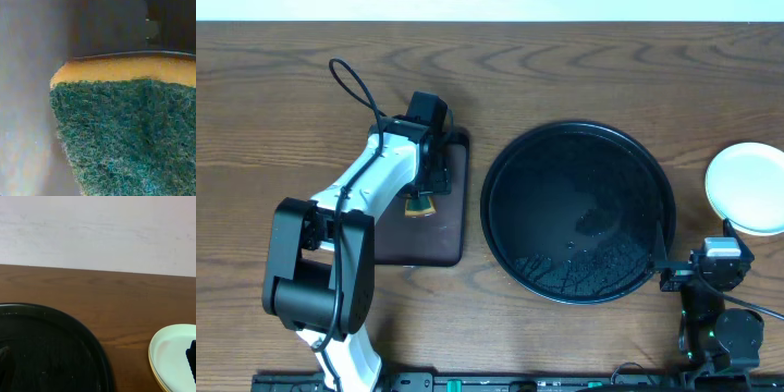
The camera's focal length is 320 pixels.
Seen from the camera, the green-and-yellow sponge seen at (144, 169) lies at a depth of 3in.
Straight-line distance, the spot at pixel (167, 70) to the spot at pixel (48, 51): 2in.
The z-distance from the camera to the spot at pixel (48, 51) is 4in.
From the look of it, the spot at pixel (52, 1) is 4in from the camera.
The spot at pixel (87, 29) appears at a camera distance of 4in.
The spot at pixel (167, 70) is at a depth of 3in.
In this image, the depth of the spot at pixel (72, 15) is roughly 4in.
